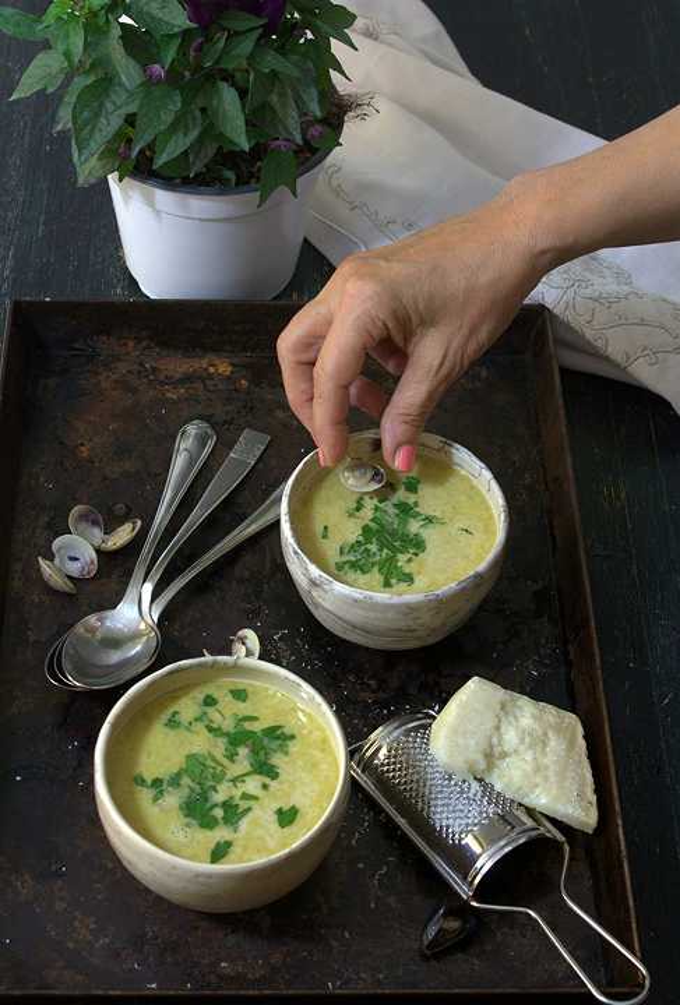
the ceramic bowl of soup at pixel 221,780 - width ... 12.6 centimeters
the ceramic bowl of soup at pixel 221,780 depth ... 97.8 centimeters
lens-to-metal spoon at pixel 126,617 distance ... 109.4 centimeters
